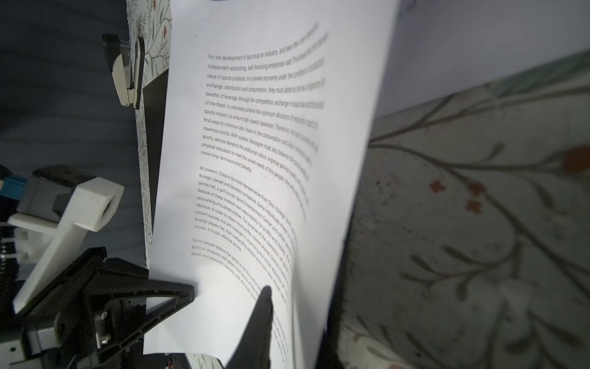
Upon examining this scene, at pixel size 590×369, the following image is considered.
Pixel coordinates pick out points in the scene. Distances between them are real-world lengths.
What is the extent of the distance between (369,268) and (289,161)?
62 millimetres

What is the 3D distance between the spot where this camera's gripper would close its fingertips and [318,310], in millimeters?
26

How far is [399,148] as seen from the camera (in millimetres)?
77

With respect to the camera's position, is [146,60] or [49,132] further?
[49,132]

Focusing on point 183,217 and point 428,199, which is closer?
point 428,199

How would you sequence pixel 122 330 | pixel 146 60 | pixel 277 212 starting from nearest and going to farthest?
pixel 277 212 → pixel 122 330 → pixel 146 60

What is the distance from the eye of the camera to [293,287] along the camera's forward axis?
0.400 feet

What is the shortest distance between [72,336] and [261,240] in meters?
0.160

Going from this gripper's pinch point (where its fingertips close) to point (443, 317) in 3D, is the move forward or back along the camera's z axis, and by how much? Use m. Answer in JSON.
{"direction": "back", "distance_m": 0.023}

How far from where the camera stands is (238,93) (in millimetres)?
143

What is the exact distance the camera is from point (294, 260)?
12.0 cm

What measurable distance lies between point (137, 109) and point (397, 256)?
2.038 ft

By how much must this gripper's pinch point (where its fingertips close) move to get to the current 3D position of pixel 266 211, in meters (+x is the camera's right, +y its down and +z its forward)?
(-0.011, -0.031, 0.043)

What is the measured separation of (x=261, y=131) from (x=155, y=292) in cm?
16.4

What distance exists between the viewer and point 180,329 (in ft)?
0.700

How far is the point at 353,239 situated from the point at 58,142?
27.75 inches

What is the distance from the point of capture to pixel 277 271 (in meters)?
0.134

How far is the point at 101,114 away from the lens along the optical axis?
538mm

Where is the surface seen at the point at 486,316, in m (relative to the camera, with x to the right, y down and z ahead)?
(0.061, 0.039, 0.063)

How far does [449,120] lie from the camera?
6.6cm

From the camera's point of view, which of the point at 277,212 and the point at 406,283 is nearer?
the point at 406,283

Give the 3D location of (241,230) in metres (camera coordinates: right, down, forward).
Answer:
(-0.034, 0.037, 0.160)

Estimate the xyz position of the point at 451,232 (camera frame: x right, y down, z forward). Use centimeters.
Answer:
(5.5, 1.6, 6.7)

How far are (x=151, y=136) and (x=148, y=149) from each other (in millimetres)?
44

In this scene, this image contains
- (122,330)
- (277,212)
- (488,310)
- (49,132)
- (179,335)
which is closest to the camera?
(488,310)

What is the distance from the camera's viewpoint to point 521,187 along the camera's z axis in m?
0.056

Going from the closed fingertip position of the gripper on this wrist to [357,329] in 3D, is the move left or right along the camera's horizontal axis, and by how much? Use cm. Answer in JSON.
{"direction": "right", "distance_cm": 3.5}
